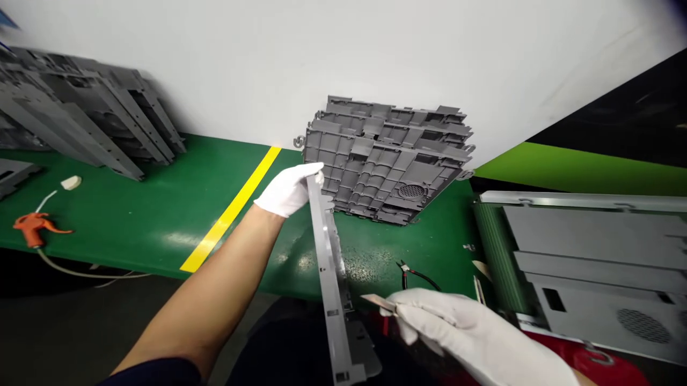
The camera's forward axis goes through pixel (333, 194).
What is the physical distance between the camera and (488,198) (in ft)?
1.99

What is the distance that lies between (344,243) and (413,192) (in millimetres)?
317

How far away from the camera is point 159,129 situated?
628 millimetres

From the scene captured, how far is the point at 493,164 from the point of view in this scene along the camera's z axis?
0.96 metres

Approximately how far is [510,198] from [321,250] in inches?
27.85

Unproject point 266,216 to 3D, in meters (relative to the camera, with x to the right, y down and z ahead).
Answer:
(-0.105, 0.046, 0.269)

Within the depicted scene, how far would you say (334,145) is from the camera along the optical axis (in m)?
0.45

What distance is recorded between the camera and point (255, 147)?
81.4 cm

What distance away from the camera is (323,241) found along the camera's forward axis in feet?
0.69

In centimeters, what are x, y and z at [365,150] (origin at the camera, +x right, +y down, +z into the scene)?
(8.3, -14.6, 43.5)

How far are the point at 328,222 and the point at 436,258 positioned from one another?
0.47 meters

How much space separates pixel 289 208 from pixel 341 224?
0.36 metres

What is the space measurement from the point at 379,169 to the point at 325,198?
251mm

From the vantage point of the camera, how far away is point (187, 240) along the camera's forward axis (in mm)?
566

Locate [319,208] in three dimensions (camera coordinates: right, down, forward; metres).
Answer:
(-0.019, 0.026, 0.233)

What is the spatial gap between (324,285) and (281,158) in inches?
28.32

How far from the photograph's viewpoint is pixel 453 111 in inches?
18.85

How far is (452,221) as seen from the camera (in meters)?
0.70
